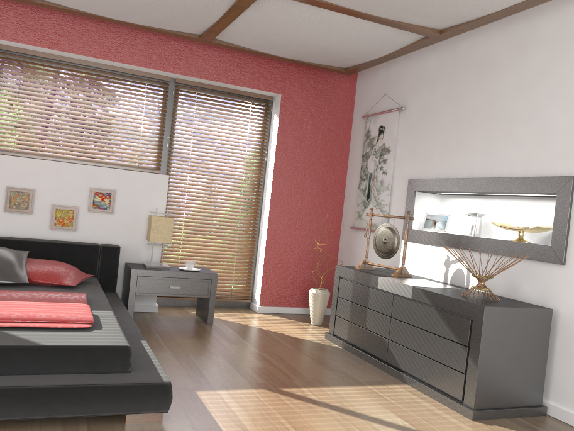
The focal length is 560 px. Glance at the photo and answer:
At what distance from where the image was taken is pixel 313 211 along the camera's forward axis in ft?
18.2

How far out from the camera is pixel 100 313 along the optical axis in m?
3.17

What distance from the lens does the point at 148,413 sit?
2.47 m

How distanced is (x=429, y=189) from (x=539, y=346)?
159 cm

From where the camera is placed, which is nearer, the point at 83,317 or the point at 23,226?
the point at 83,317

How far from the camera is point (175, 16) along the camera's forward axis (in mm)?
4113

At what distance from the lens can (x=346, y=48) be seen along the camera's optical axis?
4.43m

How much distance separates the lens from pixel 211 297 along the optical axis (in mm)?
4608

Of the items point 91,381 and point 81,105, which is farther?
point 81,105

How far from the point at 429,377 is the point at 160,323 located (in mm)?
2201

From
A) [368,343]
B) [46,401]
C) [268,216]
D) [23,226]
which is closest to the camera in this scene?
[46,401]

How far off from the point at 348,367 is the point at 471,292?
0.99 m

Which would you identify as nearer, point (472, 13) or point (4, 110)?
point (472, 13)

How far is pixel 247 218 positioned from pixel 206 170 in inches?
24.3

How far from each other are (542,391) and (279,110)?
3.34 m

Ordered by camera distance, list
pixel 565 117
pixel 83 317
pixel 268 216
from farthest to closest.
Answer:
pixel 268 216
pixel 565 117
pixel 83 317

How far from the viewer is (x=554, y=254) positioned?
10.6 feet

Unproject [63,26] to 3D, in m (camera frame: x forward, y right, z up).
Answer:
(4.58, -1.82, 1.54)

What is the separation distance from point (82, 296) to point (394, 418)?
1973 millimetres

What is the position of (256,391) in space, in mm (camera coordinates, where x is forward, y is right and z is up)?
(3042, -168, -963)

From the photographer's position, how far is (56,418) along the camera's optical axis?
242 cm

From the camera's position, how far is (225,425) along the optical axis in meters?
2.53

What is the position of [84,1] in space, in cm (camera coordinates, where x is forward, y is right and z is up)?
(403, -145, 153)
